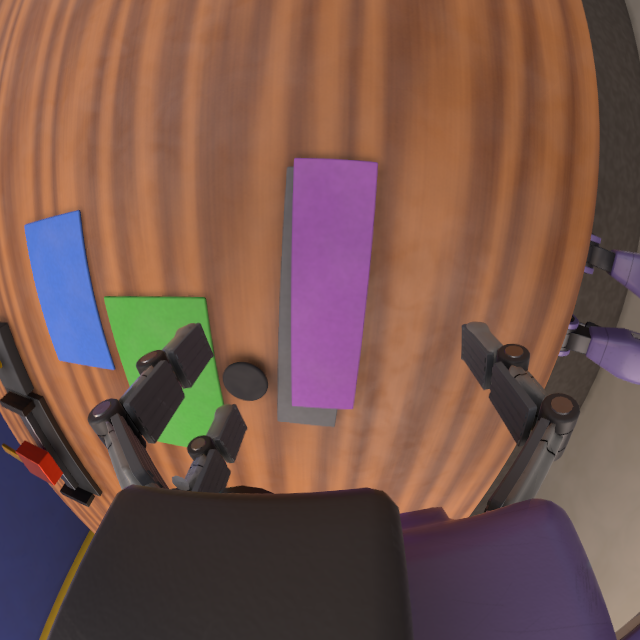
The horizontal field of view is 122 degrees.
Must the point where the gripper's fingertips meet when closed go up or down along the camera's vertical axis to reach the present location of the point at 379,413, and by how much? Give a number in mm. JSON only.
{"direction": "down", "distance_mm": 72}

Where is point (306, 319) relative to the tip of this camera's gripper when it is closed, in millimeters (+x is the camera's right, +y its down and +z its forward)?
(-21, -23, 92)

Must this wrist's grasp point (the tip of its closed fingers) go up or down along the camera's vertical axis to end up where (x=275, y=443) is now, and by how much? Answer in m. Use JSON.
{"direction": "down", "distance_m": 0.117}

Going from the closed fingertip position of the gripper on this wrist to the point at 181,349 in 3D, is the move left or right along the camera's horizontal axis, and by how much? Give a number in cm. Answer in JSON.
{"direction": "left", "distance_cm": 7.2}

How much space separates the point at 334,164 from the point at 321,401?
0.678 ft

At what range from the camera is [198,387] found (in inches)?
11.18

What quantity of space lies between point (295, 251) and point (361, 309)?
6.9 cm

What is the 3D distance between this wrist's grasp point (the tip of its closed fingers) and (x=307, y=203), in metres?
0.12

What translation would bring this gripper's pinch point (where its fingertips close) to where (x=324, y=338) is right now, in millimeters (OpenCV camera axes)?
(-6, -7, 98)

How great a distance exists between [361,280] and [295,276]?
51 millimetres

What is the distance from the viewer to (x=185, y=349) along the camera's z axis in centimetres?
12.8

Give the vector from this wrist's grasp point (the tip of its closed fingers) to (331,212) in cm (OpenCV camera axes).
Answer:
(-0.2, -10.0, 5.5)

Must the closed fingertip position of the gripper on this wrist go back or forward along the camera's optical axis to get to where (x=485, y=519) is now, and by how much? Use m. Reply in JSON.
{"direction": "back", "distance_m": 0.119}

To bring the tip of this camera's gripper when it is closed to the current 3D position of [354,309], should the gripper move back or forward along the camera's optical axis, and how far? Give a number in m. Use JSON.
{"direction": "forward", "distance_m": 0.086}

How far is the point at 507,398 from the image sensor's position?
9.5cm

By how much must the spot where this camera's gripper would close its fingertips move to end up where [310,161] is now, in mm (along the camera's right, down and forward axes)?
(-17, -134, 40)

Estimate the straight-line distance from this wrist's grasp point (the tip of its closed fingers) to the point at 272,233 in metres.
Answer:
0.12

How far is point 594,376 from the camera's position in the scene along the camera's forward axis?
1168 millimetres

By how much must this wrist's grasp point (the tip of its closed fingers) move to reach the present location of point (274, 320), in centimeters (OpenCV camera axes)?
(-4.8, -2.2, 10.0)

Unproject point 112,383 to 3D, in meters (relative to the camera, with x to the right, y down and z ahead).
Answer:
(-0.251, 0.077, 0.299)
